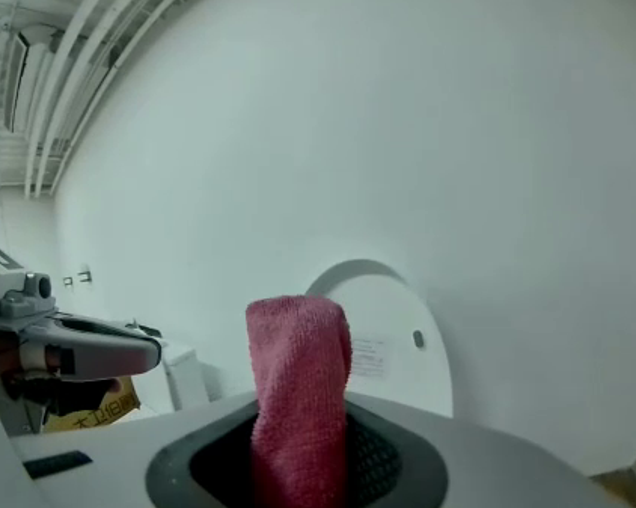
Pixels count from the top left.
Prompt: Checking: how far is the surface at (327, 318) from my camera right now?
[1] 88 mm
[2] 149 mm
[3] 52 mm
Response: 1

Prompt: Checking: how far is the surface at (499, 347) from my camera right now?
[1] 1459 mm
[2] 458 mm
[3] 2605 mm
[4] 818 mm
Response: 2

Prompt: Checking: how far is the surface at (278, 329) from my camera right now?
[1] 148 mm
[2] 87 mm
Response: 2

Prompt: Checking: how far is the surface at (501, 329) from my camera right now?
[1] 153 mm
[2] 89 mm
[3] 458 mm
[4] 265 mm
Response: 3

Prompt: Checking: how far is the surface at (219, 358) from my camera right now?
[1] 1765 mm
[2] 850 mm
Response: 2

